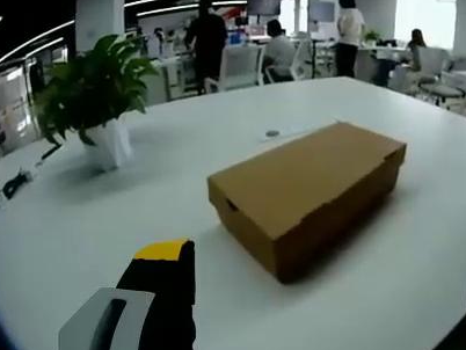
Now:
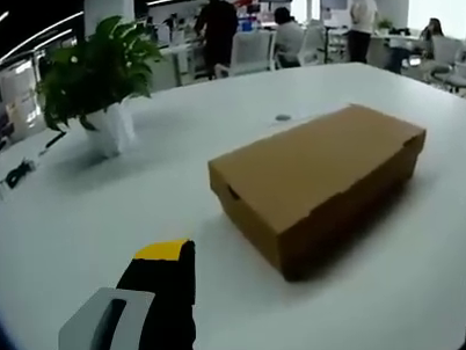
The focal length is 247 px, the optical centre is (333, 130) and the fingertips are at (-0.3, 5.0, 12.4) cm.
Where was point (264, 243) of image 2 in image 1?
[260, 251]
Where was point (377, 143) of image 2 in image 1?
[361, 157]
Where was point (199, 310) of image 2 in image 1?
[199, 310]
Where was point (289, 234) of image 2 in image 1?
[283, 240]
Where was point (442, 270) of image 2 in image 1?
[429, 276]
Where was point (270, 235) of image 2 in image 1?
[266, 241]
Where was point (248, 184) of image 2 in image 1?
[245, 197]
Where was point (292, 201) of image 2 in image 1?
[285, 211]
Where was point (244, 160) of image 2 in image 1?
[240, 175]
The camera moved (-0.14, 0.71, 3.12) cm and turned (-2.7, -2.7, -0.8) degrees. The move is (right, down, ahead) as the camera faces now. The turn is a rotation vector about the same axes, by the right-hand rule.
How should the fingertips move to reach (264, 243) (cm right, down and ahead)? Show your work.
Same point in image 1: (260, 251)
Lens distortion: too large to triangulate
Estimated depth ≈ 23.5 cm
Right of the camera ≈ -7.3 cm
Down from the camera ≈ 12.0 cm
From the fingertips = (right, down, depth) - fingertips = (-7.3, 12.0, 23.5) - (-0.3, 5.0, 12.4) = (-7.0, 7.0, 11.1) cm
Between the fingers? no
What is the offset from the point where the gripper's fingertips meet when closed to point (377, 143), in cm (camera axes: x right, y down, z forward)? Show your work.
Same point in image 1: (361, 157)
Lens distortion: small
With the camera's turn undone = (361, 157) rotated by (2.7, 2.7, 0.8) degrees = (372, 146)
Parallax in x = 372 - 377 = -5 px, too small to triangulate
Estimated depth ≈ 34.9 cm
Right of the camera ≈ 6.3 cm
Down from the camera ≈ 1.7 cm
From the fingertips = (right, down, depth) - fingertips = (6.3, 1.7, 34.9) - (-0.3, 5.0, 12.4) = (6.6, -3.3, 22.5) cm
Between the fingers? no
